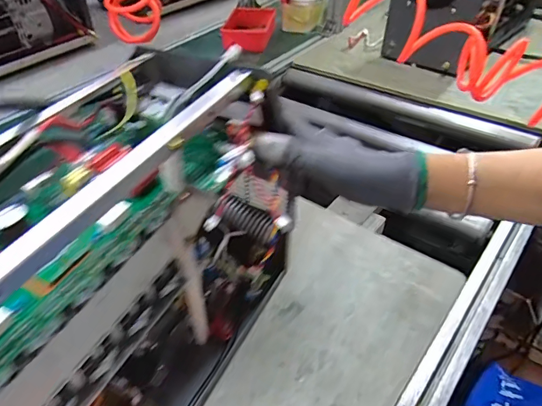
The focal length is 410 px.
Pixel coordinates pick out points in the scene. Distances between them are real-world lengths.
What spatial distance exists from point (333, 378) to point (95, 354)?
0.906 feet

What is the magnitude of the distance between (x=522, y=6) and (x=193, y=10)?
1.032 m

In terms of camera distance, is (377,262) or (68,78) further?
(68,78)

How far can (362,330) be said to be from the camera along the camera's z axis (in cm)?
53.2

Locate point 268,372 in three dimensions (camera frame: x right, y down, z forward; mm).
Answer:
(-5, 197, 479)

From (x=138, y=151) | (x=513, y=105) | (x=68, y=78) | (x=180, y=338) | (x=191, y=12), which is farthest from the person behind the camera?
(x=191, y=12)

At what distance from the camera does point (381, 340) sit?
51.8cm

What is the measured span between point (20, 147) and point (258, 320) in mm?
341

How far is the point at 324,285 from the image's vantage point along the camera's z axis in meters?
0.584

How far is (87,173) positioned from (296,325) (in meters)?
0.331

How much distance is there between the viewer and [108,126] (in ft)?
1.395

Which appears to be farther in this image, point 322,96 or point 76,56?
point 76,56

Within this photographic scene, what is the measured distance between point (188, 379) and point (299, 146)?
29.6 cm

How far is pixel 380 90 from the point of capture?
101.4 centimetres

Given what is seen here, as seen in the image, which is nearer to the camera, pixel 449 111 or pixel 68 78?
pixel 449 111

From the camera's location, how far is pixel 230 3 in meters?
1.515

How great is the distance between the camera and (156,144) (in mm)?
315

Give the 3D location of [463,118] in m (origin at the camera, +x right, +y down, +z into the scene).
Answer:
(0.396, -0.176, 0.925)

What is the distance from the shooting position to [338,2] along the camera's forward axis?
124.7cm

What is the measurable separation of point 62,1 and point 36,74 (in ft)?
0.752

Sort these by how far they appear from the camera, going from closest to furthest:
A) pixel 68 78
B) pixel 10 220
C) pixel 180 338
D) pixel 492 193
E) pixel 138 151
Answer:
1. pixel 10 220
2. pixel 138 151
3. pixel 492 193
4. pixel 180 338
5. pixel 68 78

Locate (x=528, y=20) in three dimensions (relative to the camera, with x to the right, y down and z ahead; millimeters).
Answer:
(706, -507, 1257)

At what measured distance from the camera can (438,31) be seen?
1.806 feet
